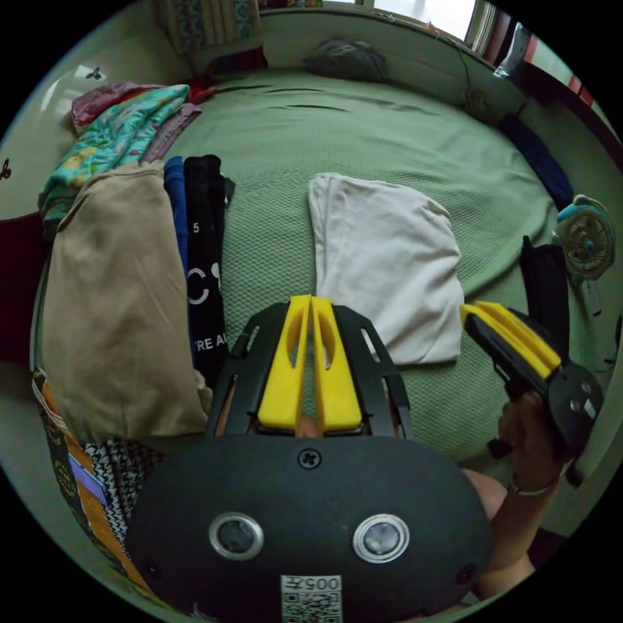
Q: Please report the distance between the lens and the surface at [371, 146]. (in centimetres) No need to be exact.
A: approximately 44 cm
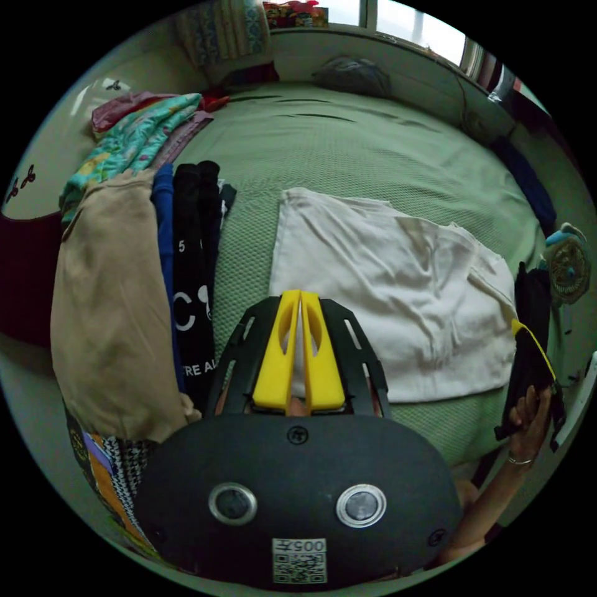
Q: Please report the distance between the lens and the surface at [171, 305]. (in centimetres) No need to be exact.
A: approximately 19 cm
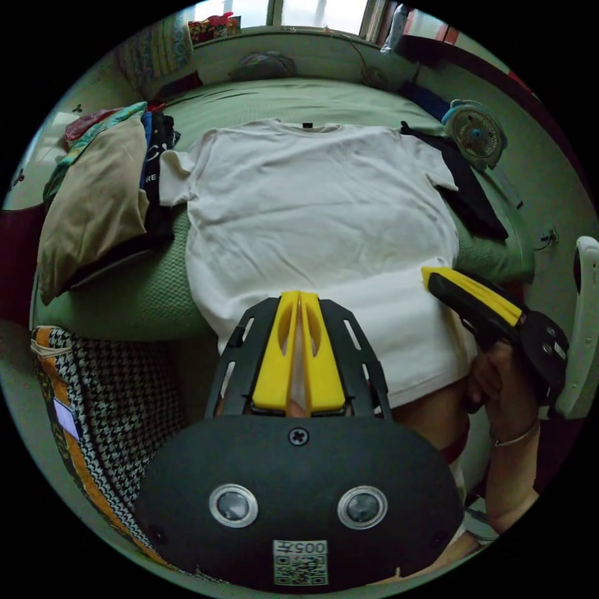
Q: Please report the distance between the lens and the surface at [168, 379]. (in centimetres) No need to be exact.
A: approximately 64 cm
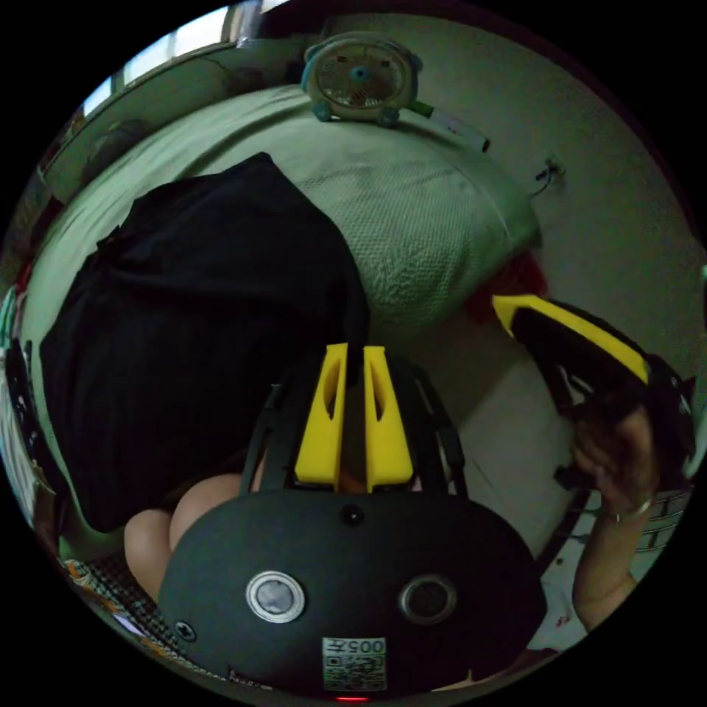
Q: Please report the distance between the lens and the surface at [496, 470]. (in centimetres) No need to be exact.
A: approximately 92 cm
